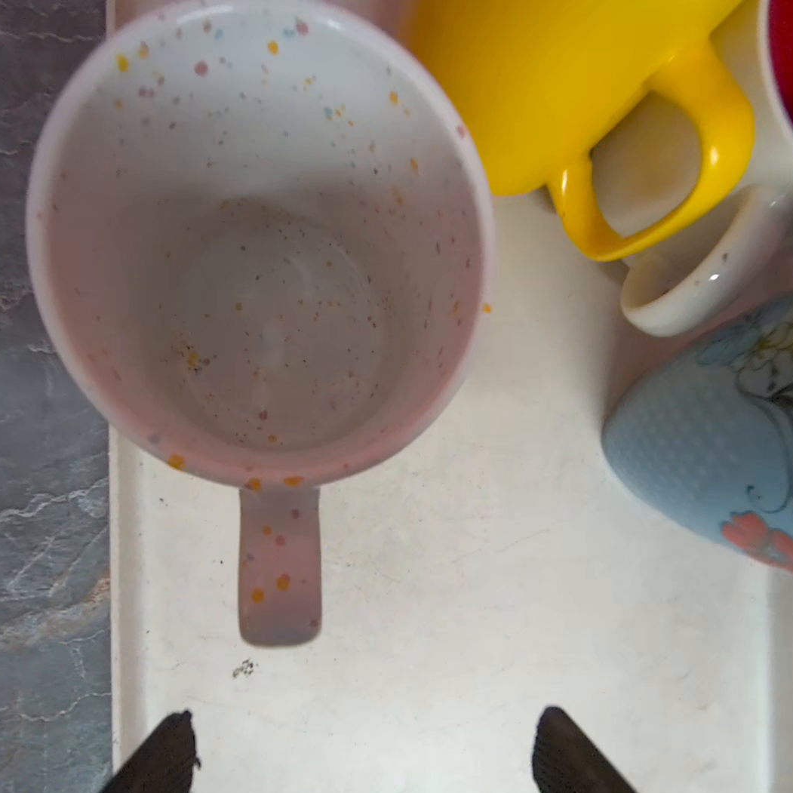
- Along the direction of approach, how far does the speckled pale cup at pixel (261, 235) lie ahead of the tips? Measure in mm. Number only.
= 133
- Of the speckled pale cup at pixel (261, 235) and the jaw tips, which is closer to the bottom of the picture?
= the jaw tips
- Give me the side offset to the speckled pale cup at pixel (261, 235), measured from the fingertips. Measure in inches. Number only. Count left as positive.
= +1.3
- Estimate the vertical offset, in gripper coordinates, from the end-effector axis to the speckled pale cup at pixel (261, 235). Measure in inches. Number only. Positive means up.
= +2.7
